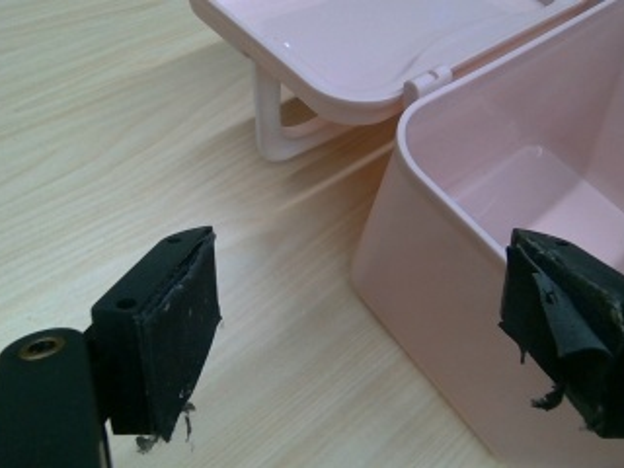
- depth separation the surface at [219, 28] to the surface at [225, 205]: 6.0cm
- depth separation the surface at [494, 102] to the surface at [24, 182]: 5.9cm
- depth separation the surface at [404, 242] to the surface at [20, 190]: 9.1cm
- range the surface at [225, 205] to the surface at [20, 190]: 12.6cm
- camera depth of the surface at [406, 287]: 19.6cm
